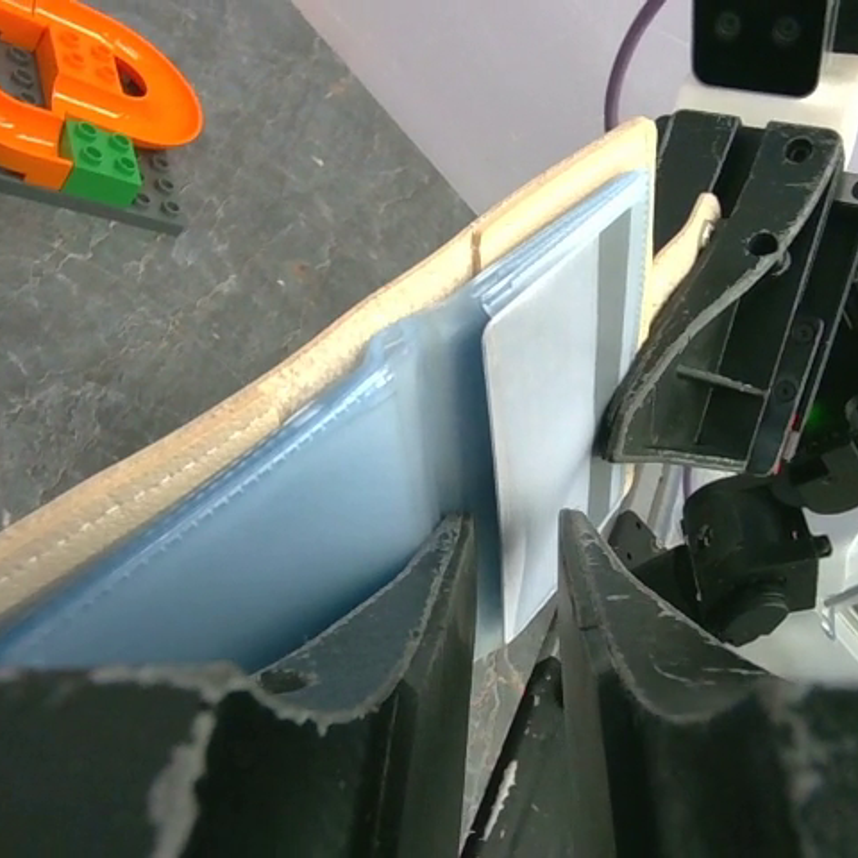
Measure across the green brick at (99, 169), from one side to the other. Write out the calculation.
Actual span ≈ 3.4 cm
Opposite edges: (92, 199), (108, 133)
Span in pixels = √((108 - 92)² + (199 - 133)²) = 68 px
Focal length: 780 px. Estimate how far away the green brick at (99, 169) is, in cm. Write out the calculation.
Distance from the camera = focal length · actual span / span in pixels = 780 · 3.4 / 68 = 39.0 cm
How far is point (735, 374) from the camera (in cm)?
23.1
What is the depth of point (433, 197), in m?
0.659
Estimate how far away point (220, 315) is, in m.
0.415
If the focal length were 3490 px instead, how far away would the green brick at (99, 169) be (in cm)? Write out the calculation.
Distance from the camera = focal length · actual span / span in pixels = 3490 · 3.4 / 68 = 174.5 cm
